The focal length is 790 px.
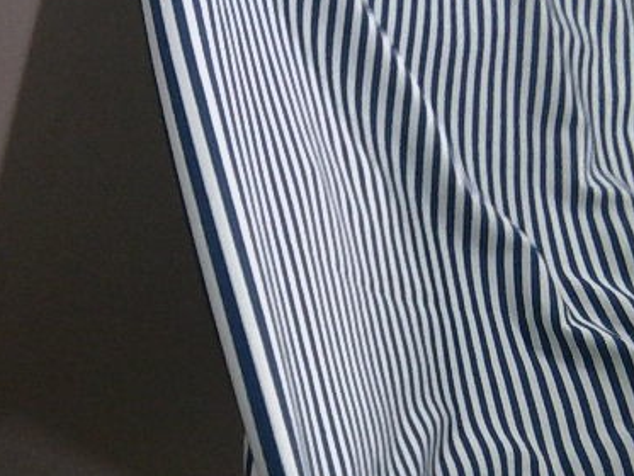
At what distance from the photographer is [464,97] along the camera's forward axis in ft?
1.22

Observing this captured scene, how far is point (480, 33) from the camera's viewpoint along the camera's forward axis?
15.09 inches

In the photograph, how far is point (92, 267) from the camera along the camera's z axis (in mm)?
328

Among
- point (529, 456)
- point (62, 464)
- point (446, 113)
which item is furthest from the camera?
point (446, 113)

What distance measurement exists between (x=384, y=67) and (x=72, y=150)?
142mm

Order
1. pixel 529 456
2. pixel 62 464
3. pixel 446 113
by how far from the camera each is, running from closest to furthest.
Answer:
pixel 62 464, pixel 529 456, pixel 446 113

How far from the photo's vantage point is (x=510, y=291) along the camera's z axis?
0.36 meters

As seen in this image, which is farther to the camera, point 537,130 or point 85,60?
point 537,130

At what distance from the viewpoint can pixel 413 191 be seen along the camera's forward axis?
35.3 cm

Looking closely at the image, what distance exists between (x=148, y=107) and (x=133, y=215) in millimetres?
48

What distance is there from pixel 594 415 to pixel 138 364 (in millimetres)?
197

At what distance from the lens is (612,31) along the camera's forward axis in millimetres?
418

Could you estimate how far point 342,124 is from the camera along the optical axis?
1.120 ft

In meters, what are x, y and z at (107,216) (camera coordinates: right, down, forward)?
(-0.089, -0.009, 0.332)

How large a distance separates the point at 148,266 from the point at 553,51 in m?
0.22

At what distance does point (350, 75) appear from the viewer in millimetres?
347

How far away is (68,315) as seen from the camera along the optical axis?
0.32 meters

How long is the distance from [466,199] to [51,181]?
0.18 metres

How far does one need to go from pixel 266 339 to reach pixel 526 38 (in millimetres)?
275

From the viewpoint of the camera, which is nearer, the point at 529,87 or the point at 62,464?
the point at 62,464

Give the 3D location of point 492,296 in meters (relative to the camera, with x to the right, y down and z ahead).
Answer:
(0.078, 0.026, 0.358)

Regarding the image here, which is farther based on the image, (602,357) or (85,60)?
(602,357)

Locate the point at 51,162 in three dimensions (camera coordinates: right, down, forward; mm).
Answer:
(-111, -32, 324)
